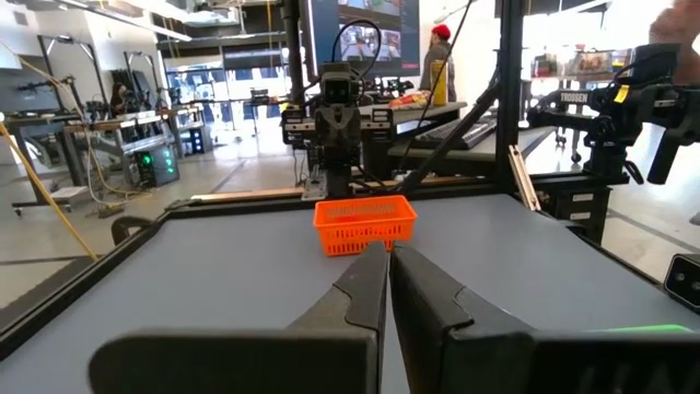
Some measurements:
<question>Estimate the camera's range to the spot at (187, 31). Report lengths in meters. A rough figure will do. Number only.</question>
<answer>5.16</answer>
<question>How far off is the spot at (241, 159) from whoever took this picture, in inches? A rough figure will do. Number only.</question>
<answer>206</answer>
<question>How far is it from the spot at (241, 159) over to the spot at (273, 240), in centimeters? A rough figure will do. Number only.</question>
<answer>490</answer>
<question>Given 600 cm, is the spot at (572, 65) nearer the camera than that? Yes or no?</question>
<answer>yes</answer>
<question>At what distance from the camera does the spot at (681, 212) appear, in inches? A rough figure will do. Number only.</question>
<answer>108</answer>
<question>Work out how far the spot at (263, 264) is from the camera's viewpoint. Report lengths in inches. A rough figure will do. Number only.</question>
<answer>21</answer>
